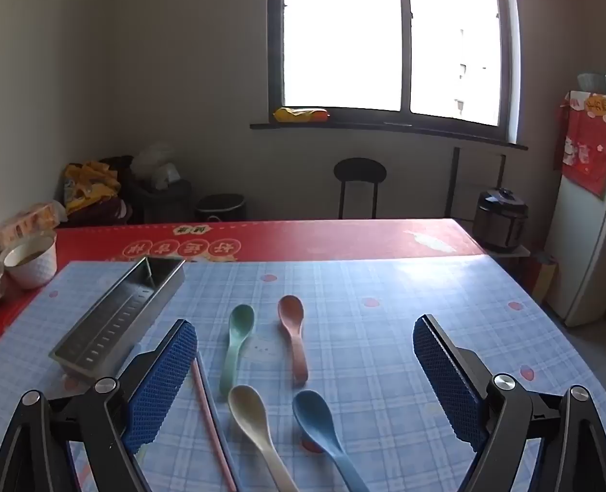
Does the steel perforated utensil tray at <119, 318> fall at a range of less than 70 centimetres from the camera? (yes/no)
yes
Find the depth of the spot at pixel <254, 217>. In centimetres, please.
148 centimetres, roughly.
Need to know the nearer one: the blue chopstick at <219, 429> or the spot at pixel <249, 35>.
the blue chopstick at <219, 429>
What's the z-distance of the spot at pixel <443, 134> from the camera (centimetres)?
Close to 133 centimetres.
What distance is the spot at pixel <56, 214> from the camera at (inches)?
Depth: 29 inches.
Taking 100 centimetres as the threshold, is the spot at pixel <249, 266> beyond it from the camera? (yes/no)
no
